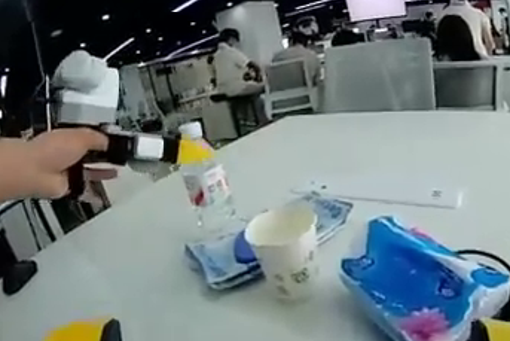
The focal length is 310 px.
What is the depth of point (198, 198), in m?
0.44
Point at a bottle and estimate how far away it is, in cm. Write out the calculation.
Location: (204, 174)
Opposite edges: (184, 185), (224, 172)
Size in pixels = √((224 - 184)² + (185 - 172)²) = 42 px
True size ≈ 6.1 cm
Distance from the camera = focal length × true size / size in pixels = 310 × 6.1 / 42 = 45.0 cm
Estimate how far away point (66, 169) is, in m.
0.25
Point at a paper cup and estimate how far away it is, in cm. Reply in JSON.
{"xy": [286, 256], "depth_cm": 29.5}
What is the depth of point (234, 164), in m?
0.85
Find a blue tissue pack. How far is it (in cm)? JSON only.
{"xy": [421, 291], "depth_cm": 23.0}
